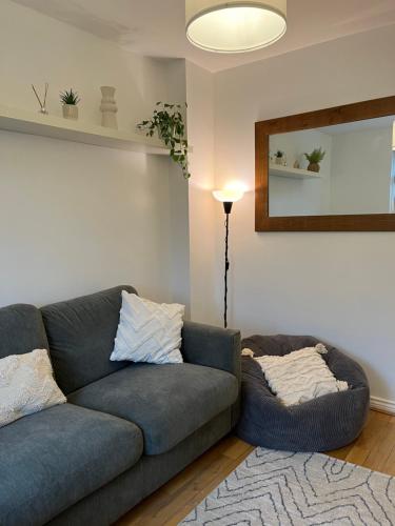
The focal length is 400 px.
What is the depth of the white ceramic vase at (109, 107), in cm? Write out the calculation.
Edges: (108, 86), (108, 128)
Physical size ≈ 27.3 cm
Size in pixels = 128 - 86 = 42 px
Distance from the camera = focal length × physical size / size in pixels = 400 × 27.3 / 42 = 260.0 cm
